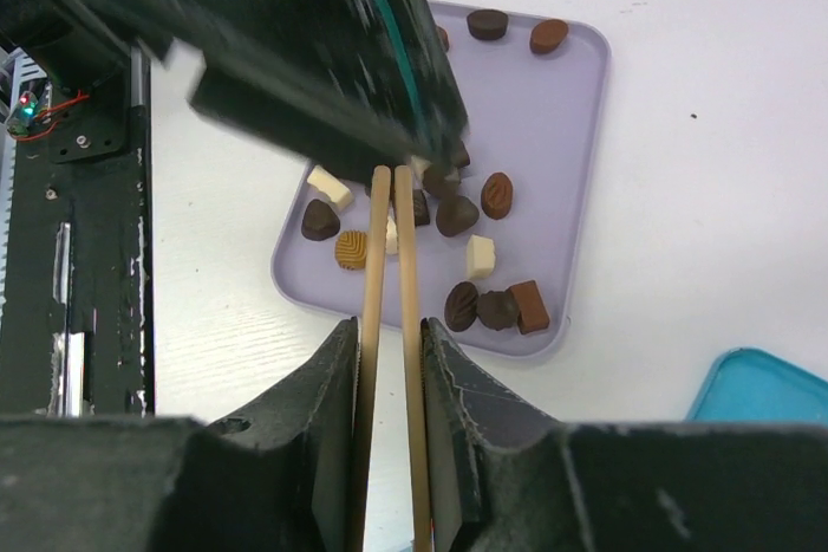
Measured along the approach axis, the fingertips are short of the dark chocolate at <457, 214> by 190 millimeters.
The lilac tray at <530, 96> is at a depth of 430 millimeters.
To center on the dark chocolate at <457, 214>, the arm must translate right.
To reach the lilac tray, the hand has to go right.
